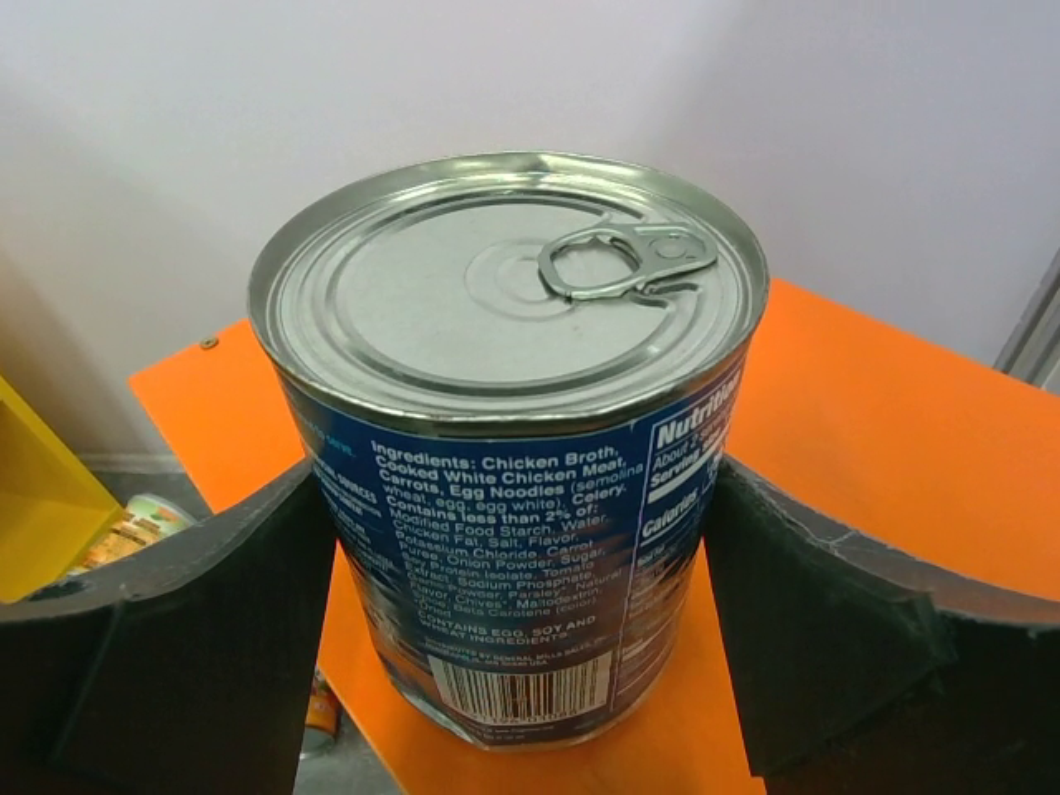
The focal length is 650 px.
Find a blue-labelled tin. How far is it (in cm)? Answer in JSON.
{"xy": [505, 338], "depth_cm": 9.4}
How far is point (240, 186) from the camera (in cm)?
48.5
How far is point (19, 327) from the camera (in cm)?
59.0
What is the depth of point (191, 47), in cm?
41.9
